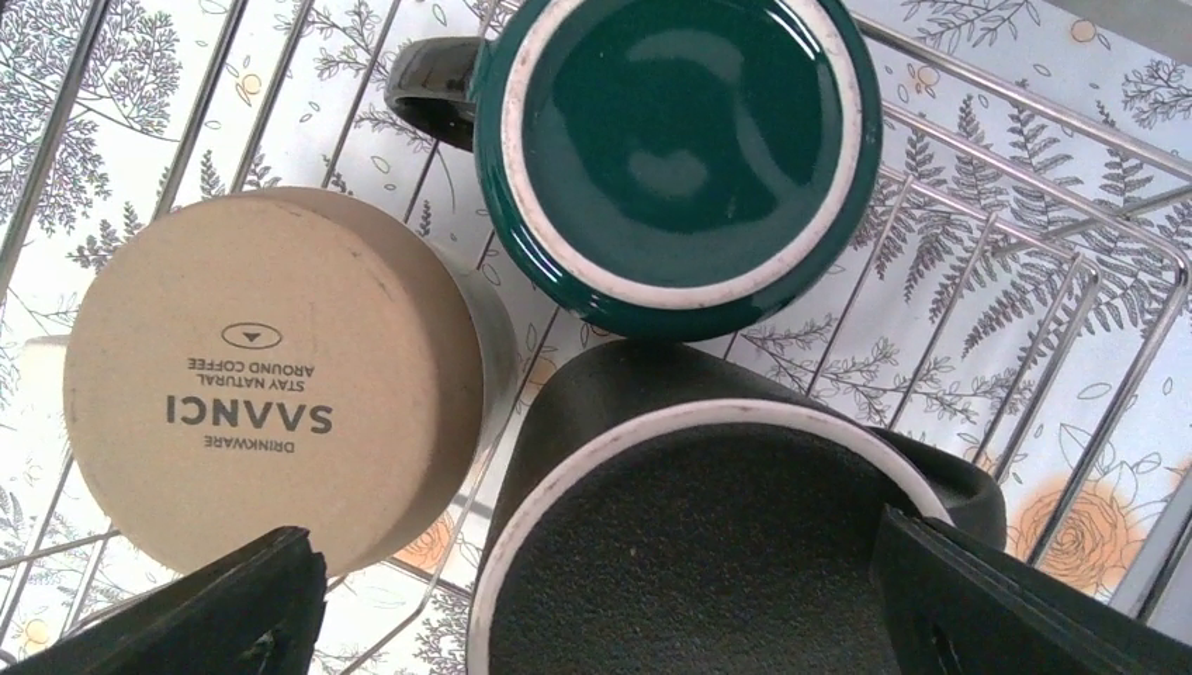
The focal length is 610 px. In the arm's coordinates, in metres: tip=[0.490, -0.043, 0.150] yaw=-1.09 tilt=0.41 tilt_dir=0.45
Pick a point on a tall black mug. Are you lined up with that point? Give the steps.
Tall black mug: pixel (703, 549)
Where the gripper would land: (610, 557)
Offset right in the picture: about 0.014 m
Offset up in the picture: about 0.003 m
Picture right, in the arm's axes = (cos(yaw), sin(yaw)) = (cos(-1.09), sin(-1.09)) = (0.462, -0.887)
Picture up, in the arm's axes = (-sin(yaw), cos(yaw)) = (0.887, 0.462)
Move = offset right * picture right + offset up * picture up = 0.014 * (0.462, -0.887) + 0.003 * (0.887, 0.462) = (0.009, -0.011) m
New position = tip + move = (0.490, -0.043) + (0.009, -0.011) = (0.499, -0.054) m
Length of the move = sqrt(0.009^2 + (-0.011)^2) = 0.014 m
Lined up (within 0.02 m)? 0.014 < 0.02, so yes
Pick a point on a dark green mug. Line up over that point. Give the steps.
Dark green mug: pixel (675, 139)
Where the gripper would land: (610, 557)
Offset right in the picture: about 0.013 m
Offset up in the picture: about 0.072 m
Picture right, in the arm's axes = (cos(yaw), sin(yaw)) = (cos(-1.09), sin(-1.09)) = (0.462, -0.887)
Picture up, in the arm's axes = (-sin(yaw), cos(yaw)) = (0.887, 0.462)
Move = offset right * picture right + offset up * picture up = 0.013 * (0.462, -0.887) + 0.072 * (0.887, 0.462) = (0.070, 0.022) m
New position = tip + move = (0.490, -0.043) + (0.070, 0.022) = (0.560, -0.021) m
Length of the move = sqrt(0.070^2 + 0.022^2) = 0.073 m
Already lined up (within 0.02 m)? 0.073 >= 0.02, so no
